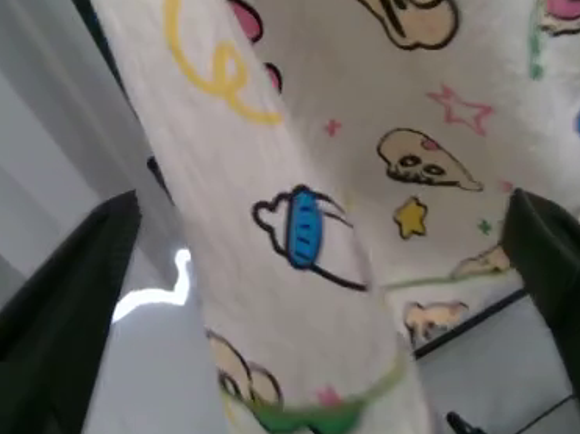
What's the spatial distance between pixel (166, 317) and pixel (94, 149) in cm?
About 46.7 cm.
In terms of depth, which comes first from the camera: pixel (141, 272) or pixel (38, 172)?
Pixel (38, 172).
What's the camera's distance to pixel (94, 149) in cm?
About 98.5 cm.
Estimate how far from the lens pixel (166, 317) is. (in cm)
About 124.2 cm.
Can you tell me which is farther away, pixel (11, 113) or pixel (546, 359)?
Pixel (546, 359).
Estimate the distance between the camera and pixel (11, 184). (in cm)
About 93.8 cm.
what is distance between pixel (546, 359) and pixel (11, 184)
(in cm)
About 109.3 cm.
